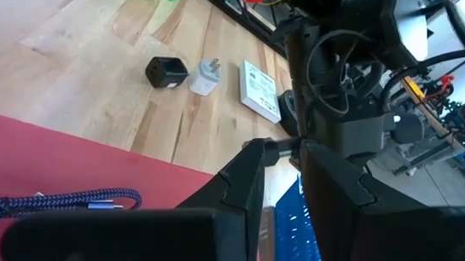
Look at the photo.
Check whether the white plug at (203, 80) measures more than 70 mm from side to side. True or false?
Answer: false
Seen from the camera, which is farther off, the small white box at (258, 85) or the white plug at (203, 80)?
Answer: small white box
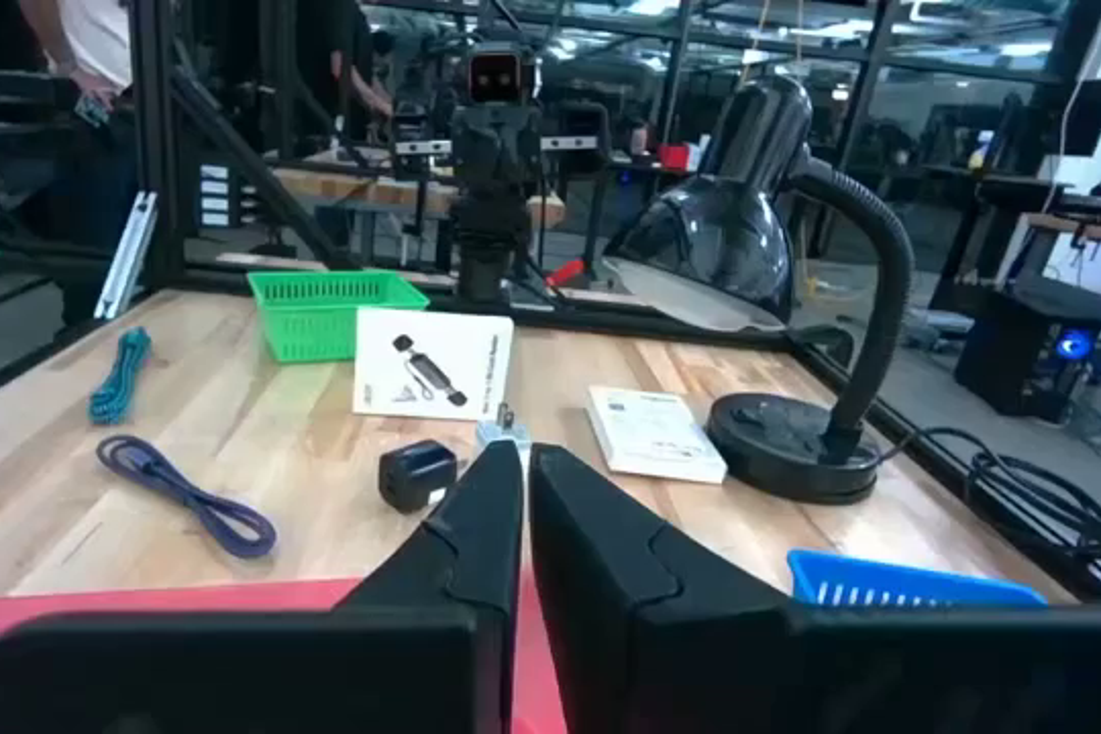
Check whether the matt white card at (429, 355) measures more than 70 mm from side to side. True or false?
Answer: true
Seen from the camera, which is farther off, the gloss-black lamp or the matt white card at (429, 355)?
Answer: matt white card
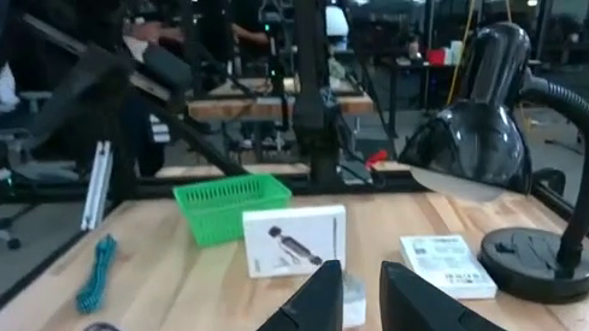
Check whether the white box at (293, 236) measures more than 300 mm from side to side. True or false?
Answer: false
